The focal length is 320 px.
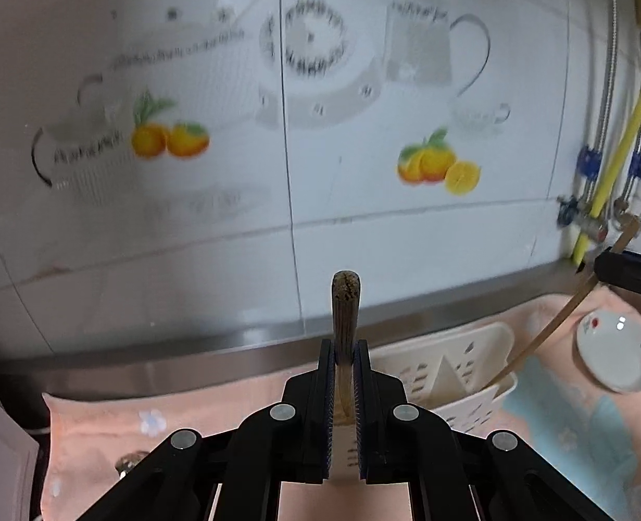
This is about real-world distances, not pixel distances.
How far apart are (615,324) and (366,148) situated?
544mm

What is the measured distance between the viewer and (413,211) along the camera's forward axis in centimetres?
30.8

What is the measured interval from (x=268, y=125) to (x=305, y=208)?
8.1cm

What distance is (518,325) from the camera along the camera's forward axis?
40.8 cm

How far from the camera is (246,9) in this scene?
18.1 centimetres

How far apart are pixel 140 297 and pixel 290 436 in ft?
0.902

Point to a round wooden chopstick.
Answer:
[344, 317]

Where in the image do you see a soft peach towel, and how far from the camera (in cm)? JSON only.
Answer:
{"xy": [97, 431], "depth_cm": 30.4}

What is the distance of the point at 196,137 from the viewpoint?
22.6cm

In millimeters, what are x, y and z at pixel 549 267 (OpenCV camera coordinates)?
(350, 9, 402)

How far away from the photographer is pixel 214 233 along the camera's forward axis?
0.273 m

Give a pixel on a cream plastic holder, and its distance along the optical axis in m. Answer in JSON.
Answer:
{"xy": [451, 373], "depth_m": 0.278}

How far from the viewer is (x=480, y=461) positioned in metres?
0.059

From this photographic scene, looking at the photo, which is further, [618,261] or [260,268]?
[260,268]

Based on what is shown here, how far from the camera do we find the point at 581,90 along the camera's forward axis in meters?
0.264

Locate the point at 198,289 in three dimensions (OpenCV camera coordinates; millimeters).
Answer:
(-121, 28, 299)

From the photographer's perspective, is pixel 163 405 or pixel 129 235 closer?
pixel 129 235

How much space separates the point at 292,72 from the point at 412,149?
127mm

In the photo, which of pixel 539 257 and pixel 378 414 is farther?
pixel 539 257

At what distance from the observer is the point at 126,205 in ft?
0.779
